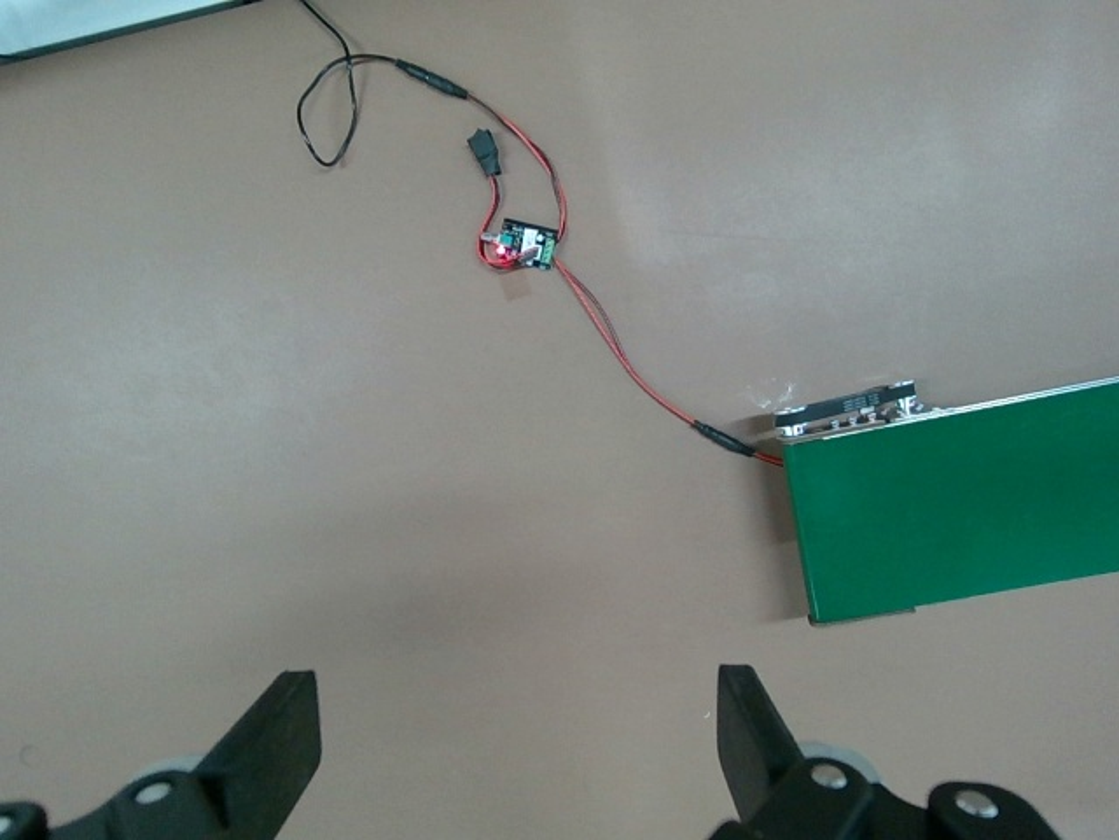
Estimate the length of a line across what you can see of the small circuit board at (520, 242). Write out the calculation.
Physical size ≈ 4.9 cm
Endpoints: (499, 238), (553, 250)
Apparent size = √((553 - 499)² + (250 - 238)²) = 55 px
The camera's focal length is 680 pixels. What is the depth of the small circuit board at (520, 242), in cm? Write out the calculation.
Depth = focal length × physical size / apparent size = 680 × 4.9 / 55 = 60.6 cm
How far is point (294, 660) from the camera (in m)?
0.655
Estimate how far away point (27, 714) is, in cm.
68.1
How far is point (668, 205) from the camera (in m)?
0.585
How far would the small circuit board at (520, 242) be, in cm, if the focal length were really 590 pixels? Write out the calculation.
Depth = focal length × physical size / apparent size = 590 × 4.9 / 55 = 52.6 cm
